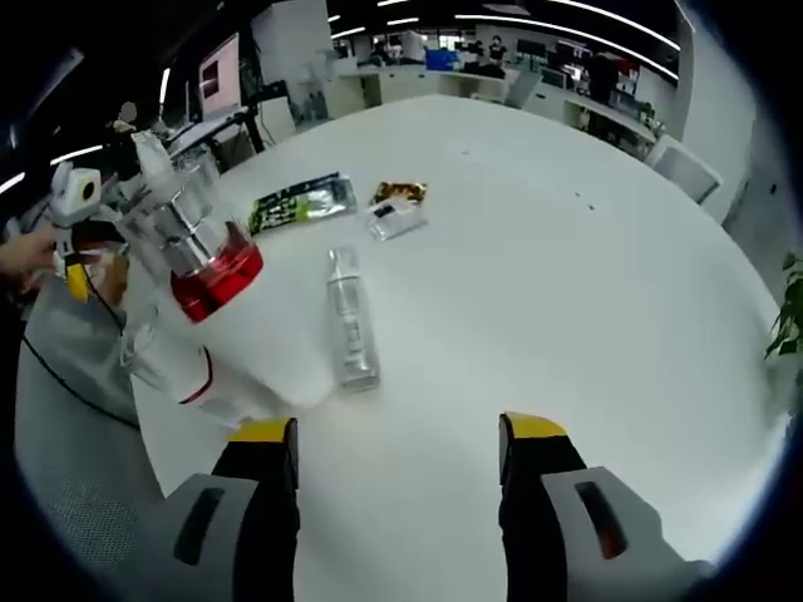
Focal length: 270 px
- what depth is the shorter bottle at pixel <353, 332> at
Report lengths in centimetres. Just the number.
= 17.6
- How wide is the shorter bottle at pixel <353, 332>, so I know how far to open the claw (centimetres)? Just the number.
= 2.7
